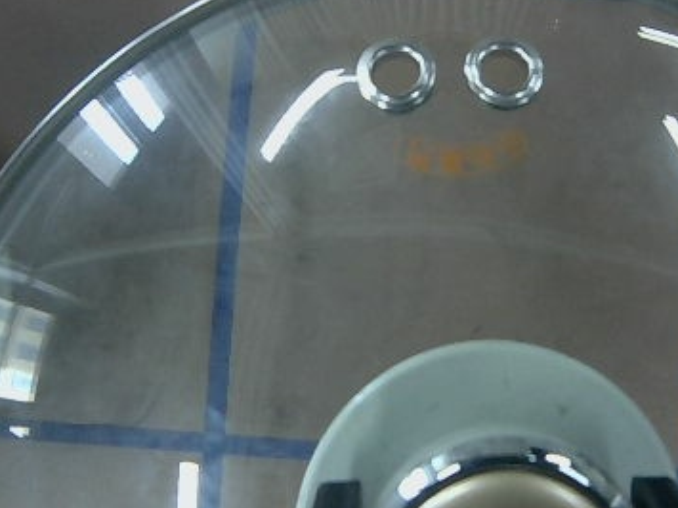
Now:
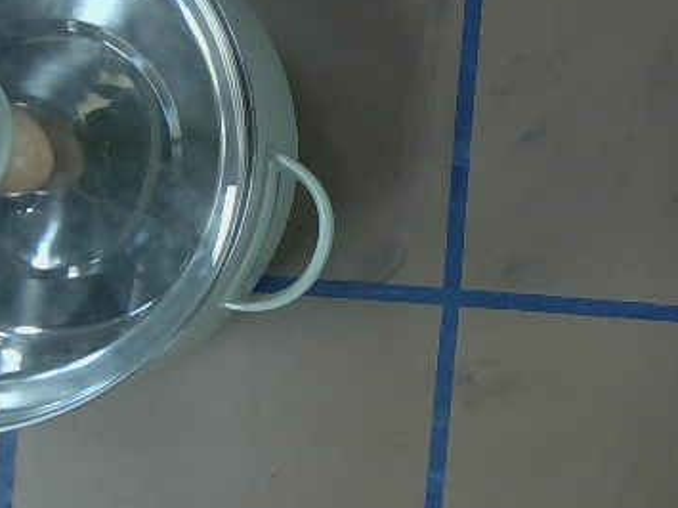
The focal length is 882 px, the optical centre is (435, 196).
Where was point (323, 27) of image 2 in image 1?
hidden
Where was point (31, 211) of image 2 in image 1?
out of view
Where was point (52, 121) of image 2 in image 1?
out of view
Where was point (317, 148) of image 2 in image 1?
hidden
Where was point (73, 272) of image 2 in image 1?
out of view
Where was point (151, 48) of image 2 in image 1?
out of view
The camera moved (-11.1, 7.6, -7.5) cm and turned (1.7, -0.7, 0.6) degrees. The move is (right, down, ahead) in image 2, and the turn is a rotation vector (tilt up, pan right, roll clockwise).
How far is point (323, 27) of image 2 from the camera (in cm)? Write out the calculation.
In image 1: hidden, so can't triangulate
Estimated depth ≈ 49.9 cm
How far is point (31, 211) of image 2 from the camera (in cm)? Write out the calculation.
In image 1: out of view, so can't triangulate
Estimated depth ≈ 43.9 cm
